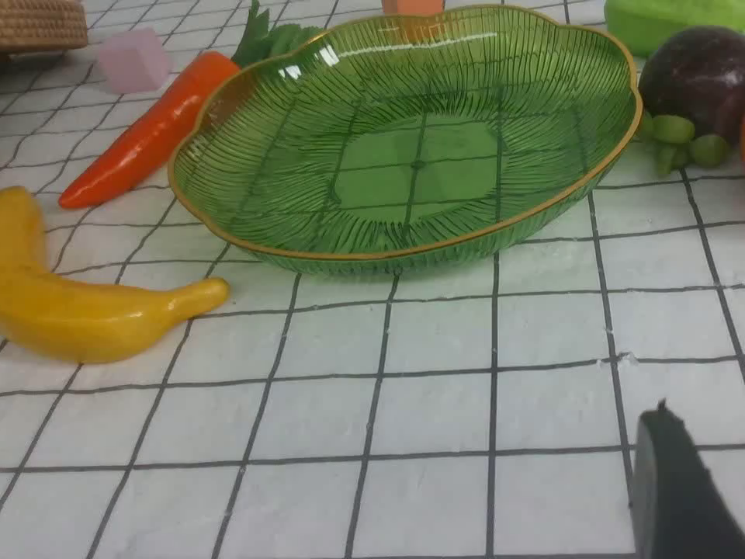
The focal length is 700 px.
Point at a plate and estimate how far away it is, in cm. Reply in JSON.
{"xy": [417, 248], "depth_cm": 29.4}
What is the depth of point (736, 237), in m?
0.320
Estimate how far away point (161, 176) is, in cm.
43.8
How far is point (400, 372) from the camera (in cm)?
29.2
